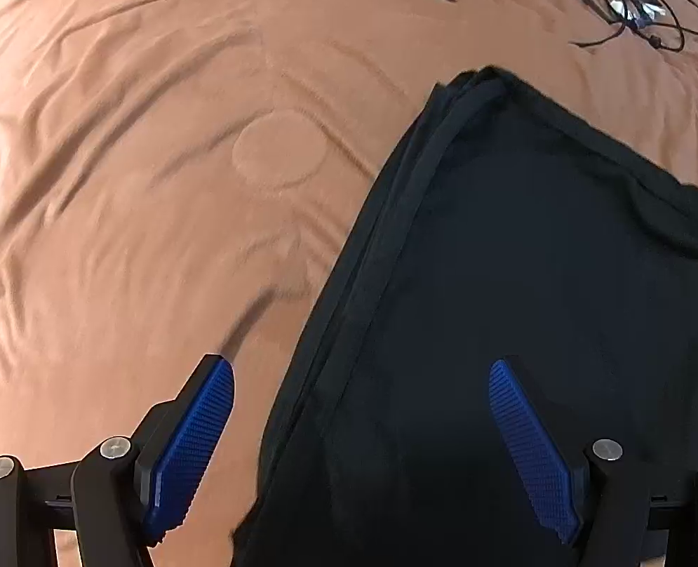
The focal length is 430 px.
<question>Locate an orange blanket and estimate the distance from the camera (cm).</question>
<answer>(87, 193), 22 centimeters</answer>
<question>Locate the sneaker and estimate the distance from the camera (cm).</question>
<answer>No sneaker in view, so I can't say.</answer>
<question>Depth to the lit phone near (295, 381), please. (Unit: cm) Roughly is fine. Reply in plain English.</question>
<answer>I don't see a lit phone.</answer>
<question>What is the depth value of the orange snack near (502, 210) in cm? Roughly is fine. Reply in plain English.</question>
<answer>I can't tell, because I don't see any orange snack.</answer>
